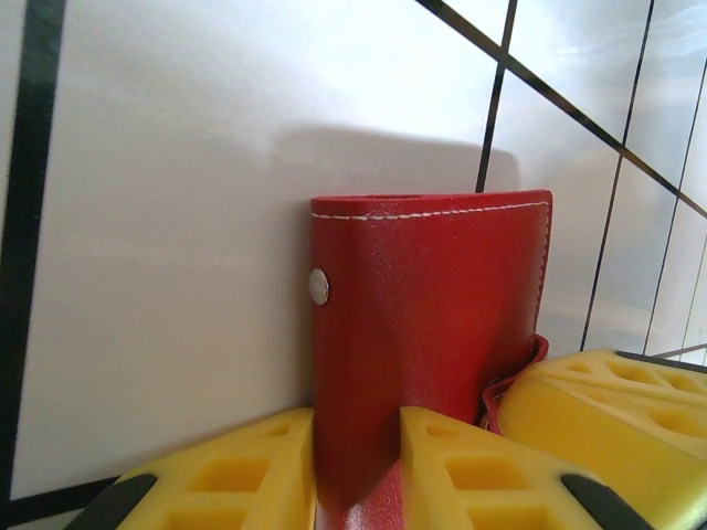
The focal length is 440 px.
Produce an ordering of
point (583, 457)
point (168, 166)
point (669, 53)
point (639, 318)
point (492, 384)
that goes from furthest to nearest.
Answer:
point (639, 318) > point (669, 53) > point (492, 384) > point (583, 457) > point (168, 166)

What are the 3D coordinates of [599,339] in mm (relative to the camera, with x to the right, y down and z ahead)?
(116, 34, 203)

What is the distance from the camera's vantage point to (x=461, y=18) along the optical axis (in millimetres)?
104

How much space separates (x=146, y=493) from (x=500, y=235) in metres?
0.084

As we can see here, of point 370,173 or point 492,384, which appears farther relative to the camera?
point 492,384

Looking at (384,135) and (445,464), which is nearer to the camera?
(445,464)

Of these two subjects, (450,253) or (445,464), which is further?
(450,253)

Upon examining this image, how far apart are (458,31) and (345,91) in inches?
1.57

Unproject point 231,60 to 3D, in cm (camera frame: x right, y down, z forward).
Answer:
(-1.9, -3.3, 7.0)

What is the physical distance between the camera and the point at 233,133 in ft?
0.237

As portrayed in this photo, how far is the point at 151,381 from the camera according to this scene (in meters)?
0.070

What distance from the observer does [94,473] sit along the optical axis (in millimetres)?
67

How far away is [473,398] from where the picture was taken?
0.357 feet

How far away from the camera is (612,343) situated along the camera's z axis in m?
0.217

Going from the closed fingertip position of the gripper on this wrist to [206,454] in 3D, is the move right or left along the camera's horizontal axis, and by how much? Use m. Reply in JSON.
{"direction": "left", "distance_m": 0.025}

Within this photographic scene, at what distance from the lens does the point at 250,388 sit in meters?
0.082

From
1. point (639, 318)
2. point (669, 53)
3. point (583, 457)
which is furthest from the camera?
point (639, 318)

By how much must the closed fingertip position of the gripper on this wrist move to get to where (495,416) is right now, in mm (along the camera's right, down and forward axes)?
(32, 1, 9)

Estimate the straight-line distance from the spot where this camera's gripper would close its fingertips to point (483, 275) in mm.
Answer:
44

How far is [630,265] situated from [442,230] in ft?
0.580

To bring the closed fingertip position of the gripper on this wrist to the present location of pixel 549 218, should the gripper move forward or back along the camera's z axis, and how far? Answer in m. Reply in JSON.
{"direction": "forward", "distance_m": 0.027}

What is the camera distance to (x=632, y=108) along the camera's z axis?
184 millimetres

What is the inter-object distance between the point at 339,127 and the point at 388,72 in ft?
0.059

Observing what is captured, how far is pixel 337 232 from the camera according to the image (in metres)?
0.075

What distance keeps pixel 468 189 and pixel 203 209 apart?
0.240 ft

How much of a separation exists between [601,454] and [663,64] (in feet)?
0.647

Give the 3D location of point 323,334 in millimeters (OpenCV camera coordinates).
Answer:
(-5, 12, 82)
